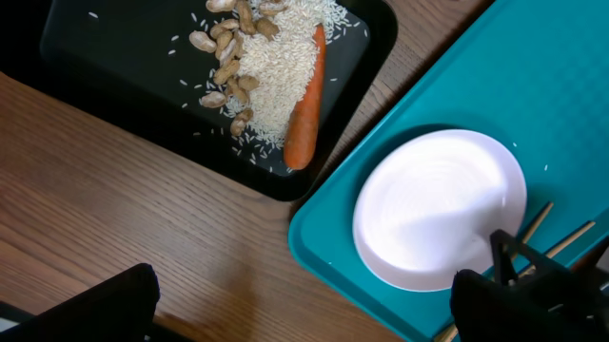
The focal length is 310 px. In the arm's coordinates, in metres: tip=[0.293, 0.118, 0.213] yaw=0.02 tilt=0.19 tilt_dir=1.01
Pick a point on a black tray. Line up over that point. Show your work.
Black tray: at (93, 61)
Going straight down, the gripper lands at: (280, 142)
Offset right in the image ≈ -0.161 m
Offset up in the image ≈ 0.072 m
Image right, in the arm's axes = (cos(yaw), sin(yaw)) = (cos(0.02), sin(0.02)) = (1.000, 0.020)
Image up, in the arm's axes = (-sin(yaw), cos(yaw)) = (-0.020, 1.000)
Move = offset right · image right + offset up · image up = -0.161 · (1.000, 0.020) + 0.072 · (-0.020, 1.000) = (-0.162, 0.069) m
Goal = tip + move = (0.293, 0.118) + (-0.162, 0.069) = (0.131, 0.187) m
Distance to move = √((-0.162)² + 0.069²) = 0.176 m
Lined up before the move (within 0.02 m)? 0.176 ≥ 0.02, so no
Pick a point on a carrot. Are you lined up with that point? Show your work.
Carrot: at (301, 137)
Going straight down, the gripper lands at: (280, 142)
Offset right in the image ≈ 0.018 m
Offset up in the image ≈ 0.009 m
Image right, in the arm's axes = (cos(yaw), sin(yaw)) = (cos(0.02), sin(0.02)) = (1.000, 0.020)
Image up, in the arm's axes = (-sin(yaw), cos(yaw)) = (-0.020, 1.000)
Move = offset right · image right + offset up · image up = 0.018 · (1.000, 0.020) + 0.009 · (-0.020, 1.000) = (0.018, 0.009) m
Goal = tip + move = (0.293, 0.118) + (0.018, 0.009) = (0.311, 0.127) m
Distance to move = √(0.018² + 0.009²) = 0.02012 m
Lined up (within 0.02 m)? 0.02012 ≥ 0.02, so no
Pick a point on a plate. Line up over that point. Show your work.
Plate: at (442, 195)
Going straight down, the gripper lands at: (280, 142)
Offset right in the image ≈ 0.174 m
Offset up in the image ≈ -0.058 m
Image right, in the arm's axes = (cos(yaw), sin(yaw)) = (cos(0.02), sin(0.02)) = (1.000, 0.020)
Image up, in the arm's axes = (-sin(yaw), cos(yaw)) = (-0.020, 1.000)
Move = offset right · image right + offset up · image up = 0.174 · (1.000, 0.020) + (-0.058) · (-0.020, 1.000) = (0.175, -0.055) m
Goal = tip + move = (0.293, 0.118) + (0.175, -0.055) = (0.468, 0.063) m
Distance to move = √(0.175² + (-0.055)²) = 0.183 m
Lined up before the move (within 0.02 m)? 0.183 ≥ 0.02, so no
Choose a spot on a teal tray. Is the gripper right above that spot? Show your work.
Teal tray: at (515, 85)
Going straight down, the gripper lands at: (280, 142)
Offset right in the image ≈ 0.234 m
Offset up in the image ≈ 0.056 m
Image right, in the arm's axes = (cos(yaw), sin(yaw)) = (cos(0.02), sin(0.02)) = (1.000, 0.020)
Image up, in the arm's axes = (-sin(yaw), cos(yaw)) = (-0.020, 1.000)
Move = offset right · image right + offset up · image up = 0.234 · (1.000, 0.020) + 0.056 · (-0.020, 1.000) = (0.233, 0.061) m
Goal = tip + move = (0.293, 0.118) + (0.233, 0.061) = (0.526, 0.179) m
Distance to move = √(0.233² + 0.061²) = 0.241 m
Lined up (within 0.02 m)? 0.241 ≥ 0.02, so no
